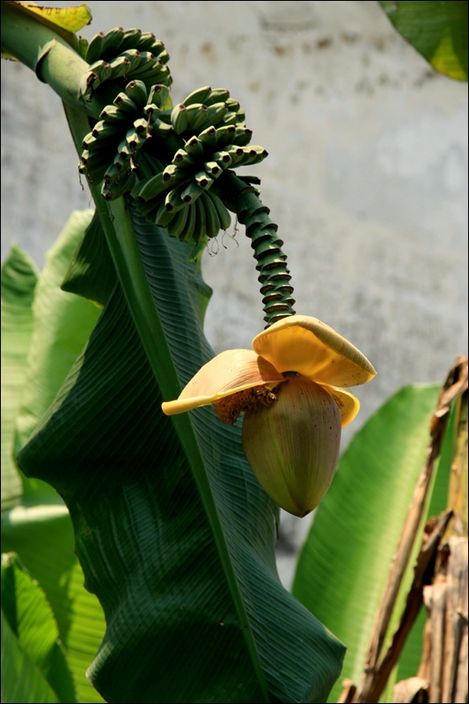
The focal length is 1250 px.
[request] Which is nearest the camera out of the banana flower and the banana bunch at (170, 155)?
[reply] The banana flower, I think.
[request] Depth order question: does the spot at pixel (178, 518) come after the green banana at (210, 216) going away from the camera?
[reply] yes
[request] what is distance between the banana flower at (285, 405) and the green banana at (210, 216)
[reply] About 0.31 meters apart.
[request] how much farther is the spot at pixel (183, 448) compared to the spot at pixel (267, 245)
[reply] The spot at pixel (183, 448) is farther by 0.65 meters.
